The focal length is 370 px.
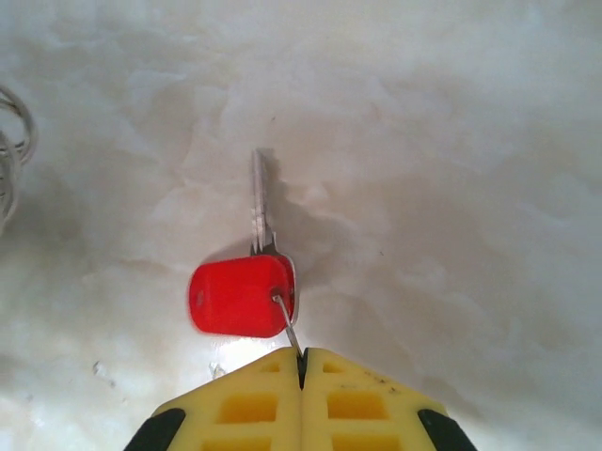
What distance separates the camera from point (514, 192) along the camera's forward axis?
0.097 metres

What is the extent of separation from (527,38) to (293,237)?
0.269 ft

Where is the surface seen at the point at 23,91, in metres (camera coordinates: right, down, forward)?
(-0.106, -0.053, 0.140)

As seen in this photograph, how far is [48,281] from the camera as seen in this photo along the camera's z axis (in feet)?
0.473

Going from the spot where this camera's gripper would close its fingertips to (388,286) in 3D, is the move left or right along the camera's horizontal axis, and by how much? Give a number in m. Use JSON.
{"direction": "right", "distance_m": 0.025}

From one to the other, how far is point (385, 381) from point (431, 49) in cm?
8.6

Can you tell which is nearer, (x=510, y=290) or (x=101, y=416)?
(x=510, y=290)

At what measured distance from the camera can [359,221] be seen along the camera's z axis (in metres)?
0.109

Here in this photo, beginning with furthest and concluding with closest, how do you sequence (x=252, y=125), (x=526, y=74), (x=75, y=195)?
(x=75, y=195) → (x=252, y=125) → (x=526, y=74)

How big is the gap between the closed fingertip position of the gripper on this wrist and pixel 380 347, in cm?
2.8

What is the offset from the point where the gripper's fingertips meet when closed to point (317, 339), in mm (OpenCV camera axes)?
(4, -1, 22)

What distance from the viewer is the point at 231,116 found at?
0.385 ft

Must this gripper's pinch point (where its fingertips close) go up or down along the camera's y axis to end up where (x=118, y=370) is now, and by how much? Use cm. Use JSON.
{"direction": "down", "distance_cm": 1.8}

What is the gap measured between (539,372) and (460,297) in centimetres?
2.8

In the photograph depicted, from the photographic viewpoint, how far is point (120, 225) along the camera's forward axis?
0.132 metres

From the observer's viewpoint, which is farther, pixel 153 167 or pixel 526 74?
pixel 153 167

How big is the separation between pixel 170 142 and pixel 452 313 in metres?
0.103

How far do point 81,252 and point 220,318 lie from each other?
7.1cm

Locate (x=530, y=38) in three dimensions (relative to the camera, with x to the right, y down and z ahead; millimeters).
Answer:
(58, -49, 93)

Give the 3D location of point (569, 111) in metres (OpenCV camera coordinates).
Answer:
(0.067, -0.030, 0.092)

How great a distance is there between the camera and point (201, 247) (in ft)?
0.406

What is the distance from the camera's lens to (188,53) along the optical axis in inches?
4.72

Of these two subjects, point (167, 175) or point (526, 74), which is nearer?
point (526, 74)

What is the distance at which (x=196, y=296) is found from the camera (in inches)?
4.32

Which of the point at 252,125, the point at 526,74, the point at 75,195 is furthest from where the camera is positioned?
the point at 75,195

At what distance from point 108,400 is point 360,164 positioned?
12.8cm

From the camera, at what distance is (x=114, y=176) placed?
0.431 ft
